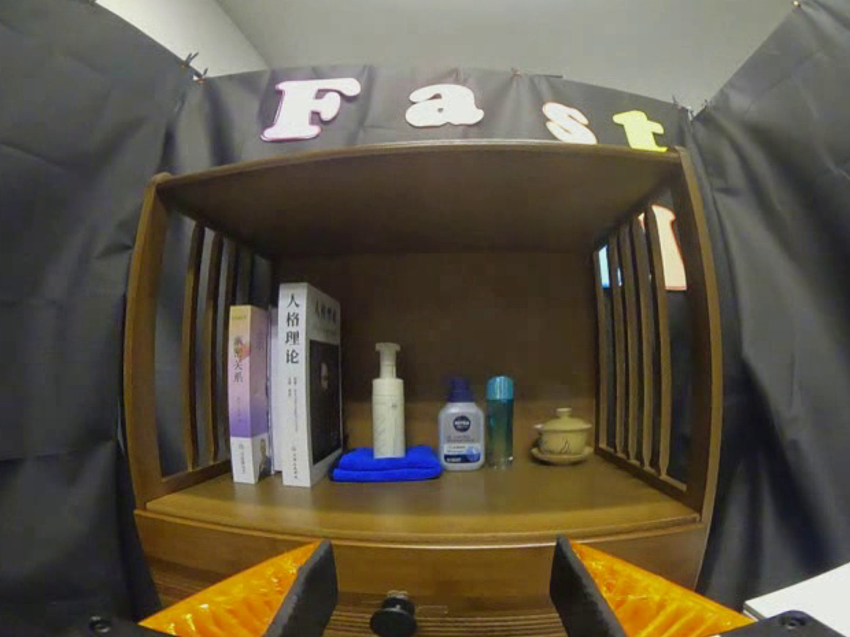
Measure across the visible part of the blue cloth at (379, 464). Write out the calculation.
Physical size ≈ 13.2 cm
Edges: (332, 467), (438, 462)
Size in the image = √((438 - 332)² + (467 - 462)²) = 106 px
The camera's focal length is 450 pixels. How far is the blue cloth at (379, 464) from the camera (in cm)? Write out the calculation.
Distance = focal length · physical size / size in the image = 450 · 13.2 / 106 = 56.0 cm
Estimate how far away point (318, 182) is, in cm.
42.9
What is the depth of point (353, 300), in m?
0.71
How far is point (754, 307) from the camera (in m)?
1.00
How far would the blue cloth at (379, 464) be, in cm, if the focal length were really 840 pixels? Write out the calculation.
Distance = focal length · physical size / size in the image = 840 · 13.2 / 106 = 104.6 cm
